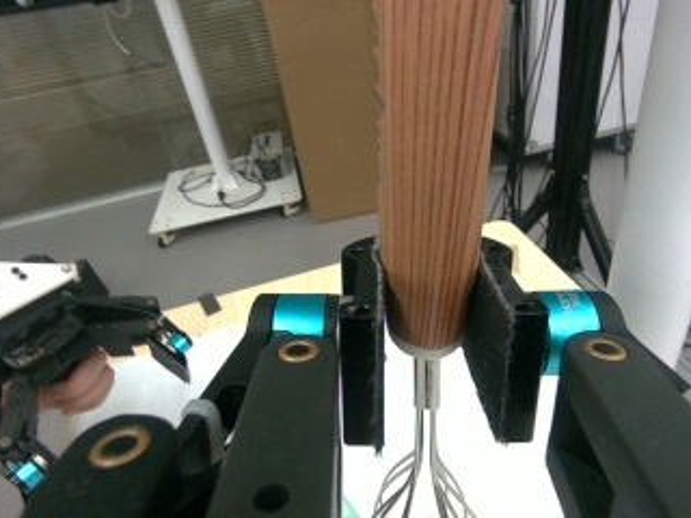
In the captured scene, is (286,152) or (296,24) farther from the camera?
(286,152)

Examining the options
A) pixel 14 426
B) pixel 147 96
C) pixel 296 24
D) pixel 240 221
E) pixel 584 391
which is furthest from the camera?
pixel 147 96

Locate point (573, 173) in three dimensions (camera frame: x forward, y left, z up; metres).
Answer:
(1.275, -0.639, 0.240)

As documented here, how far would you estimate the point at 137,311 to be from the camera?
35.5cm

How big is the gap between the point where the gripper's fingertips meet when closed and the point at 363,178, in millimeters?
1851

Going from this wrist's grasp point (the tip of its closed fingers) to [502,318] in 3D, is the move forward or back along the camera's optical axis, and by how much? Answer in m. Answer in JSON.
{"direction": "back", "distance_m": 0.034}

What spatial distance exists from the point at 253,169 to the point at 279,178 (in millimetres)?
147

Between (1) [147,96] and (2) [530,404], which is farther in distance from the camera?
(1) [147,96]

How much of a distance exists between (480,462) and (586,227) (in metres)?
1.139

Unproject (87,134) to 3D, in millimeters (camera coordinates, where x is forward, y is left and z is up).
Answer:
(2364, 1259, 609)

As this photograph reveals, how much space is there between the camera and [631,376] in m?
0.060

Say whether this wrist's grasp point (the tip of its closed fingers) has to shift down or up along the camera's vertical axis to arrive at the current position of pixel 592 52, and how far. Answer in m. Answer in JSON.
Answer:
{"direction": "up", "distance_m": 0.512}

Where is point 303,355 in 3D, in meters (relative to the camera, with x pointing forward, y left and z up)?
(0.068, 0.006, -0.014)

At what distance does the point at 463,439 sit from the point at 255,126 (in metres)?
2.259

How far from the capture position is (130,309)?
0.354 m

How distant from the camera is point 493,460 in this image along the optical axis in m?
0.377

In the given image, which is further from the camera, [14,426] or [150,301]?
[150,301]

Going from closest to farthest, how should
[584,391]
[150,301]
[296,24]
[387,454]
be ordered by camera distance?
1. [584,391]
2. [150,301]
3. [387,454]
4. [296,24]

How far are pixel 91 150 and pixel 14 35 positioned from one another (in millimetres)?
546

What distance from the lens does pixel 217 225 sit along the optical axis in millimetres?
2132

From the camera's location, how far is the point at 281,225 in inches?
80.13

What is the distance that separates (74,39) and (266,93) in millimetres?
854

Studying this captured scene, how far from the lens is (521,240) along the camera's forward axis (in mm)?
648

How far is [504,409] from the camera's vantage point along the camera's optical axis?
0.079 m

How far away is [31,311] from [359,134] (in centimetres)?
161.9

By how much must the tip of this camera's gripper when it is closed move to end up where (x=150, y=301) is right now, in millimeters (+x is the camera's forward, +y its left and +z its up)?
(251, 162, -25)

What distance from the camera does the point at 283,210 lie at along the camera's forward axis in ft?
6.879
